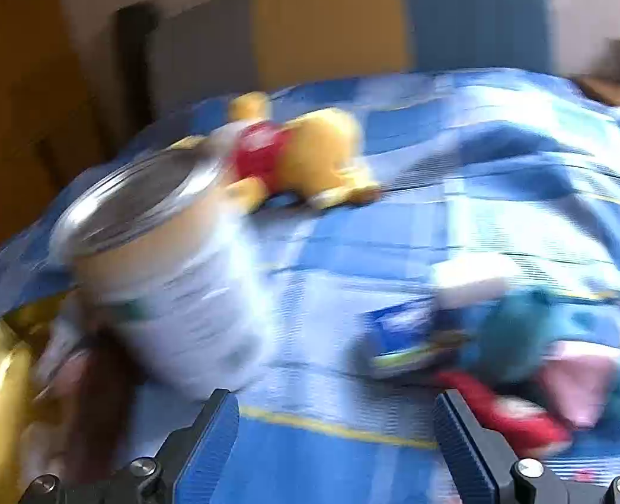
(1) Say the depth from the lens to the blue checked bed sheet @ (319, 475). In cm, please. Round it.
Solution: It's 21 cm away.
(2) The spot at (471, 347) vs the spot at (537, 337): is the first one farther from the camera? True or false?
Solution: True.
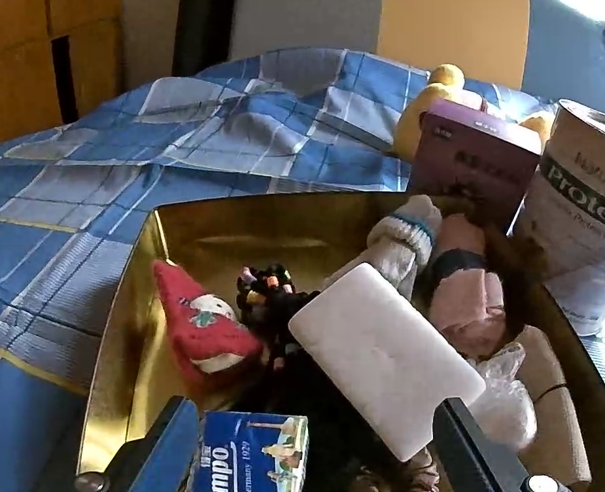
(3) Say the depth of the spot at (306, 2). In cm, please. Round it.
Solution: It's 88 cm away.
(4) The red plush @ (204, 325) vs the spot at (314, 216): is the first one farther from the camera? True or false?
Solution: False.
